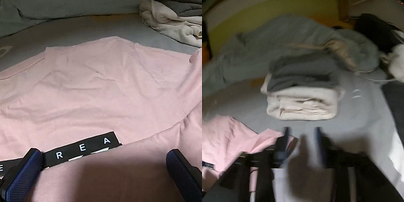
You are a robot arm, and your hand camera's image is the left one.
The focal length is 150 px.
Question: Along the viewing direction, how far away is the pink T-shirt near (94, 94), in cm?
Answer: 14.8 cm

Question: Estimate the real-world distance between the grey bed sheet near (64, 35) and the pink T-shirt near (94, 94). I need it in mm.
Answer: 196 mm

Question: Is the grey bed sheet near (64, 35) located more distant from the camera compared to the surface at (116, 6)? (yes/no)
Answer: no

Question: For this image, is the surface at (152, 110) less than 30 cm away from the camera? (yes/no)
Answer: yes

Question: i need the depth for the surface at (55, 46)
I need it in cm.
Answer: 25.1 cm

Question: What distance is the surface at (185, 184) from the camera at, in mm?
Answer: 69 mm

